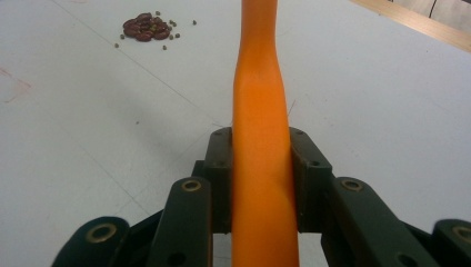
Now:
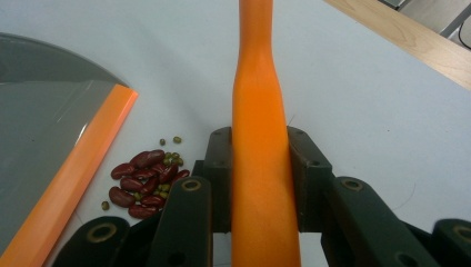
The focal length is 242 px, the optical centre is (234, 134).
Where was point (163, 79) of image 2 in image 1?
out of view
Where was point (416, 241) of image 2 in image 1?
on the gripper
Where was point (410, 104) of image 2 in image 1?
out of view
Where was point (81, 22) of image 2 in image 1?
out of view
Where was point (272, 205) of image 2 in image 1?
moved
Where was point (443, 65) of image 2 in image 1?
out of view
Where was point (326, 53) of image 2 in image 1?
out of view
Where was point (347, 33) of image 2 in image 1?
out of view
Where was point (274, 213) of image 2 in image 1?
moved
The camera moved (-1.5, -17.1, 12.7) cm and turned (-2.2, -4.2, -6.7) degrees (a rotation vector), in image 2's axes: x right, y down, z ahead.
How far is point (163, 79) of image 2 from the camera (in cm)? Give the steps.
Same point in image 1: out of view, so can't triangulate
Depth by eye ≈ 19.0 cm
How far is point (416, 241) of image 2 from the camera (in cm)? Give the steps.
Same point in image 1: it moves with the camera, so can't triangulate
Depth by eye ≈ 5.0 cm
